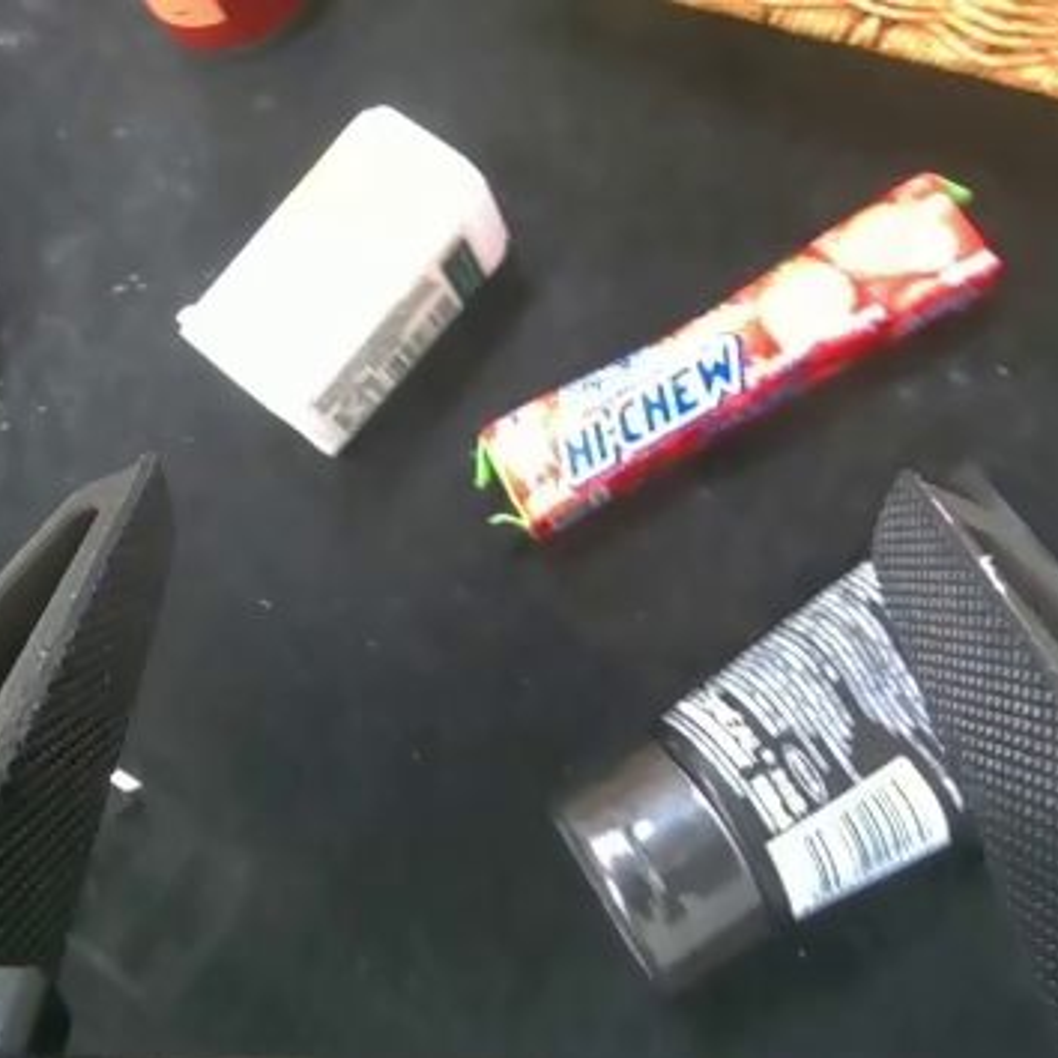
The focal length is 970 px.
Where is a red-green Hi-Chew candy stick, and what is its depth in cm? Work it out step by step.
Location: (898, 267)
Endpoints: (503, 482), (969, 224)
Apparent size = √((969 - 503)² + (482 - 224)²) = 533 px
Actual size ≈ 12.5 cm
Distance = focal length · actual size / apparent size = 970 · 12.5 / 533 = 22.7 cm
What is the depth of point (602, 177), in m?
0.270
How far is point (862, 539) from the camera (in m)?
0.234
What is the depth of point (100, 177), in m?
0.316
